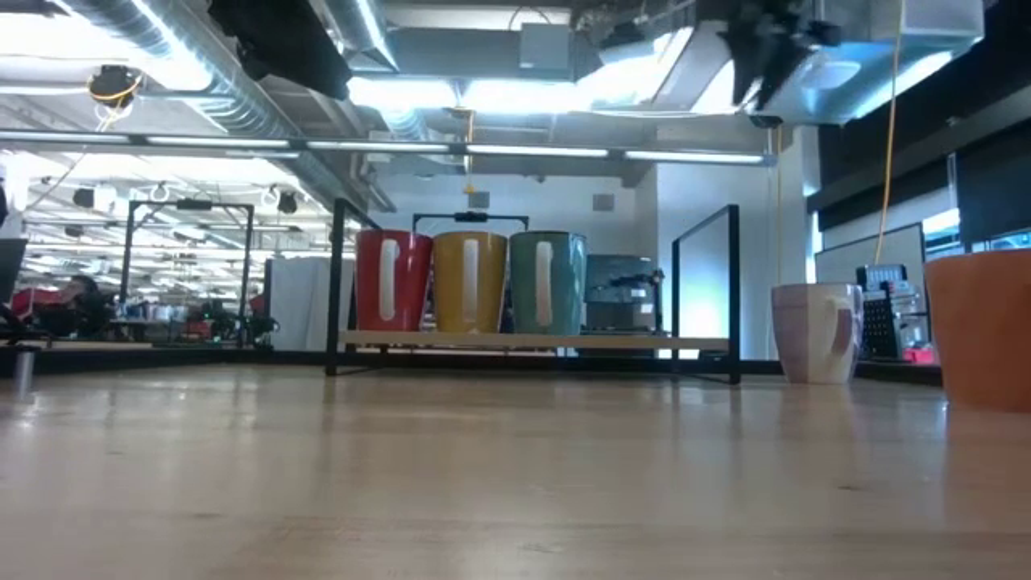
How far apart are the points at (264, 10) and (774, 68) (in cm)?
50.5
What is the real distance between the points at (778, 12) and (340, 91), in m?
0.444
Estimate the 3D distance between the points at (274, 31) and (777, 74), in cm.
50.0
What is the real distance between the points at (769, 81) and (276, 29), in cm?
49.7
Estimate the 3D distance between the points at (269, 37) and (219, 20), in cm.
6.5
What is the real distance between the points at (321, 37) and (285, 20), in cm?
2.4
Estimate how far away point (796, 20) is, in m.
0.551
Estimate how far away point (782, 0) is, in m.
0.513
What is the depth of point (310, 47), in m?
0.367
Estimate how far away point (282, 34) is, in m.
0.357
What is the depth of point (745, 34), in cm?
51.8
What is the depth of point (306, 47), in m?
0.366
